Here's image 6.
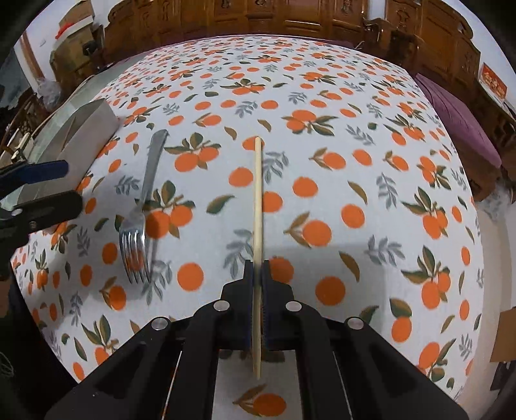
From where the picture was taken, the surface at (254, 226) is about 147 millimeters away.
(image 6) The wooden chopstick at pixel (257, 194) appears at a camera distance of 158 millimeters.
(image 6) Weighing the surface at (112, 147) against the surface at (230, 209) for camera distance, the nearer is the surface at (230, 209).
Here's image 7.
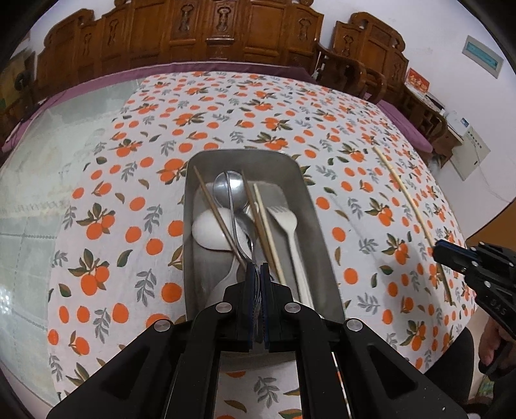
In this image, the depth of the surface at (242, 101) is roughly 382 millimeters.
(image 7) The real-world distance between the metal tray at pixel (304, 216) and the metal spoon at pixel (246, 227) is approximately 63 millimeters.
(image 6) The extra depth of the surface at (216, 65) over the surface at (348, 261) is 165 millimeters.
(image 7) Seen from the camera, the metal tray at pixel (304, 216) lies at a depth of 207 millimeters.
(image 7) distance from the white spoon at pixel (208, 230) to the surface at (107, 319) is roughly 149 millimeters
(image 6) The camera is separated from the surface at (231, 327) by 71 millimeters.
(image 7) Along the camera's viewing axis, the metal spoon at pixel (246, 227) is 203 millimeters out.
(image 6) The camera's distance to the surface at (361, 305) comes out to 116 millimeters.
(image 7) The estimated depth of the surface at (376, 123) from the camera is 490 millimeters.
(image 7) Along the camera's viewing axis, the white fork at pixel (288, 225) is 210 millimeters out.
